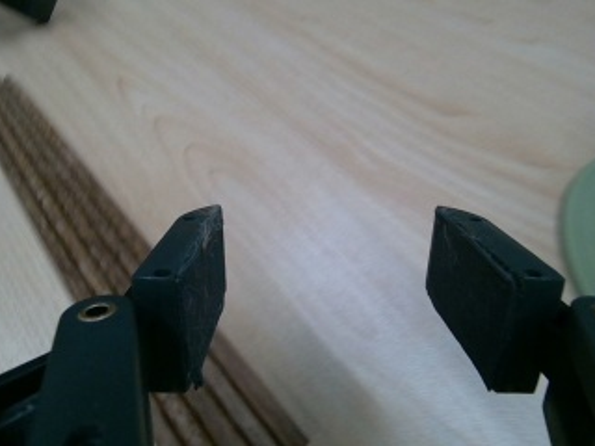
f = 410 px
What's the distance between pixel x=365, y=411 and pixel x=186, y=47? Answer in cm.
About 23.5 cm, straight-line.
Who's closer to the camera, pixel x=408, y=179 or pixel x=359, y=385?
Closer: pixel x=359, y=385
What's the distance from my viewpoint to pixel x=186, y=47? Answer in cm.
25.7 cm.
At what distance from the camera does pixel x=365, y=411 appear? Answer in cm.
I'd say 12.7 cm.
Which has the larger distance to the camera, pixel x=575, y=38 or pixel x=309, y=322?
Pixel x=575, y=38 sits farther back.
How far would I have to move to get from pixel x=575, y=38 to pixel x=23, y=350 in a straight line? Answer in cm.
Around 34.8 cm, point to point.
